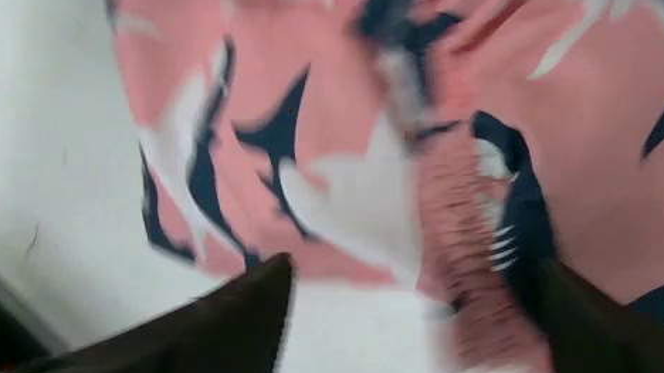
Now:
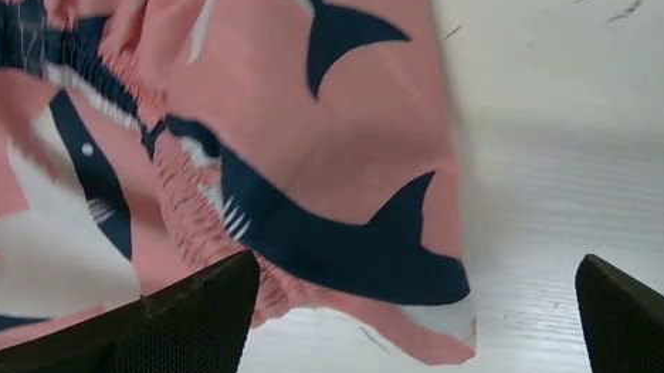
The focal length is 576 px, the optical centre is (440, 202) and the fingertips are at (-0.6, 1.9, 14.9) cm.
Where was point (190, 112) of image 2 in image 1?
[511, 120]
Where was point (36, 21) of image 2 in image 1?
[407, 5]
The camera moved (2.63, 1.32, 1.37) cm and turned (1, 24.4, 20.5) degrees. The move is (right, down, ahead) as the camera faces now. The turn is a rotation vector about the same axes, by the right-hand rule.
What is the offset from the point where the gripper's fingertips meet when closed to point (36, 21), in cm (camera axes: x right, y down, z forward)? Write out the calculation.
Match in image 1: (407, 5)
Lens distortion: too large to triangulate
Depth ~ 19.3 cm
Right of the camera ~ -13.8 cm
Down from the camera ~ -6.2 cm
Offset = (right, down, depth) - fingertips = (-13.8, -6.2, 19.3) - (-0.6, 1.9, 14.9) = (-13.2, -8.1, 4.4) cm
If I closed now, would that point be between the fingertips? no
